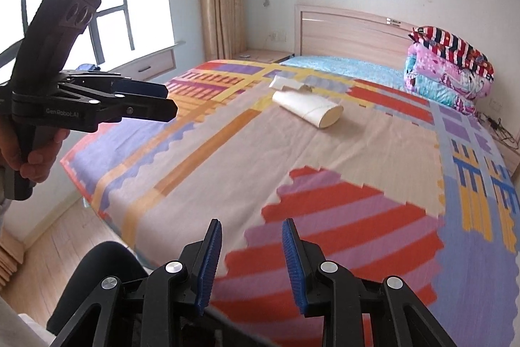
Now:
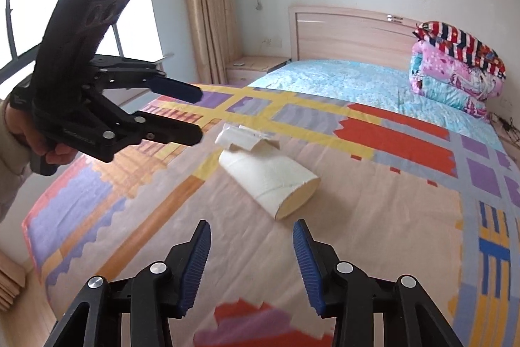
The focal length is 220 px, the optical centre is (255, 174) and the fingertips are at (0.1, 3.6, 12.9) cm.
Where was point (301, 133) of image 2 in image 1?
[323, 91]
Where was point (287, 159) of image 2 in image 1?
[321, 96]
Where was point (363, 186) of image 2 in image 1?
[369, 119]
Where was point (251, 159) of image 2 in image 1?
[298, 94]
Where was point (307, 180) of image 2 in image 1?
[337, 105]
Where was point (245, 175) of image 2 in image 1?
[295, 103]
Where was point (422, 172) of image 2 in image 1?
[408, 117]
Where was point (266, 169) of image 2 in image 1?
[309, 98]
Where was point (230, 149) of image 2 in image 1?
[282, 90]
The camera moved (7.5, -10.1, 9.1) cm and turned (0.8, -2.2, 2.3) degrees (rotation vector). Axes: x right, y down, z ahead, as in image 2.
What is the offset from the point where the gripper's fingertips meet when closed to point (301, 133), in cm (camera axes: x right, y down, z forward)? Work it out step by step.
Same point in image 1: (323, 91)
Lens distortion: too large to triangulate
Depth ≈ 28.5 cm
Right of the camera ≈ 6.1 cm
Down from the camera ≈ -5.4 cm
Offset = (right, down, depth) − fingertips = (6.1, -5.4, 28.5) − (0.1, 3.6, 12.9) = (6.0, -9.0, 15.6) cm
Is that point where the fingertips would close? no
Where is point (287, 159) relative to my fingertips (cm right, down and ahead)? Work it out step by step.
Same point in image 1: (321, 96)
Lens distortion: too large to triangulate
Depth ≈ 21.0 cm
Right of the camera = (x − centre x) × depth / focal length = (287 − 255) × 21.0 / 220 = 3.1 cm
Down from the camera = (y − centre y) × depth / focal length = (159 − 174) × 21.0 / 220 = -1.4 cm
Offset = (right, down, depth) − fingertips = (3.1, -1.4, 21.0) − (0.1, 3.6, 12.9) = (3.0, -5.0, 8.1) cm
Is that point where the fingertips would close? no
